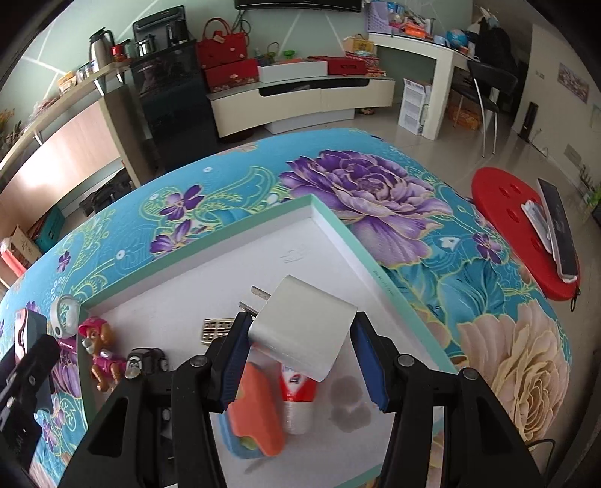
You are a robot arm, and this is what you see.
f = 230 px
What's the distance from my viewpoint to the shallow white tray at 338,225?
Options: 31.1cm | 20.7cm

20.7cm

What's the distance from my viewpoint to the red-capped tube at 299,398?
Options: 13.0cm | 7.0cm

13.0cm

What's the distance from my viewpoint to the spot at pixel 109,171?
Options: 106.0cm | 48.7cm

106.0cm

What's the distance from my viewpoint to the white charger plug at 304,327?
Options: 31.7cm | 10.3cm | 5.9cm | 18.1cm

10.3cm

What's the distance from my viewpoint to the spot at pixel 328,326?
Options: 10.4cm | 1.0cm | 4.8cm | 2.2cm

10.4cm

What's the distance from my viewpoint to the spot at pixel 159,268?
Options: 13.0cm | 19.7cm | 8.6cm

19.7cm

